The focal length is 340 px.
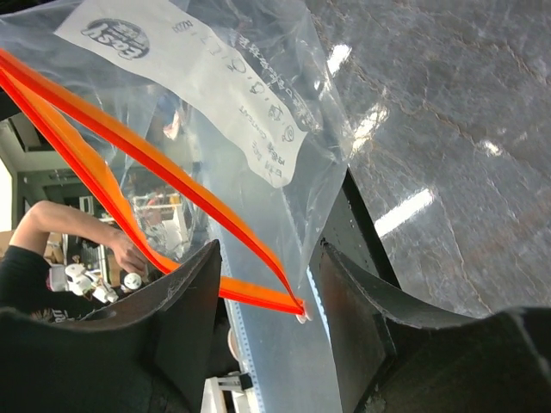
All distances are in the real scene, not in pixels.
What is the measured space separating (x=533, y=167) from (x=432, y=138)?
0.069 meters

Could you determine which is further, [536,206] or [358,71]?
[358,71]

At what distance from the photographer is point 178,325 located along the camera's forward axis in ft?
0.284

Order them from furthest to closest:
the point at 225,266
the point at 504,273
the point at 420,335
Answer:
1. the point at 225,266
2. the point at 504,273
3. the point at 420,335

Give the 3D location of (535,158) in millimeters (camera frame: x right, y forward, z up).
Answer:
(142, 180, 26)

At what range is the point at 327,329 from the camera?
0.394 meters

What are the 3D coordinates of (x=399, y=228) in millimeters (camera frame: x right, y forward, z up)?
(103, 277, -18)

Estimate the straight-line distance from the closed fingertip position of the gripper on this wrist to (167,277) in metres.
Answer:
0.054

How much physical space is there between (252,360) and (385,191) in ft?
1.754

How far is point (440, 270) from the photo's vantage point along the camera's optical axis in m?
0.245

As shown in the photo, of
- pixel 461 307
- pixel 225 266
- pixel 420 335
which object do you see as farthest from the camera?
pixel 225 266

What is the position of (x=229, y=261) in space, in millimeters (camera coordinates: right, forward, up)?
(-101, 764, -124)

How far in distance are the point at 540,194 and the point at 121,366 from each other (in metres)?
0.213

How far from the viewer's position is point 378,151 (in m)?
0.289

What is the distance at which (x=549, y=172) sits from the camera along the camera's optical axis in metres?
0.175

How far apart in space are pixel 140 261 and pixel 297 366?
0.658 m

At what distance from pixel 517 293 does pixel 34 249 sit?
3.324 feet

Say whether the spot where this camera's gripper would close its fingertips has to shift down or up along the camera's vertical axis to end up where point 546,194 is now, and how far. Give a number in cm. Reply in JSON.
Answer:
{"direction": "up", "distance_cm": 2.8}

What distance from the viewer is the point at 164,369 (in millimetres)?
75

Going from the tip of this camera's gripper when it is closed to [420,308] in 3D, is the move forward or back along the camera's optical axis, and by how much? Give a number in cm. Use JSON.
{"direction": "back", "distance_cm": 7.1}

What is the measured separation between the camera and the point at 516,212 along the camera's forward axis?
191 mm

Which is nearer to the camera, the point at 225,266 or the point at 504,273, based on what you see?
the point at 504,273

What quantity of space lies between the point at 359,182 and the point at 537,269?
0.159 meters

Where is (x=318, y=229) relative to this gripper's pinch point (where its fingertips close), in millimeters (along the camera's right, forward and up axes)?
(54, 245, -5)

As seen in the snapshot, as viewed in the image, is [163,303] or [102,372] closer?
[102,372]

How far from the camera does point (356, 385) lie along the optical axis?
0.089 metres

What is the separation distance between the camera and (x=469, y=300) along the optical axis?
226 millimetres
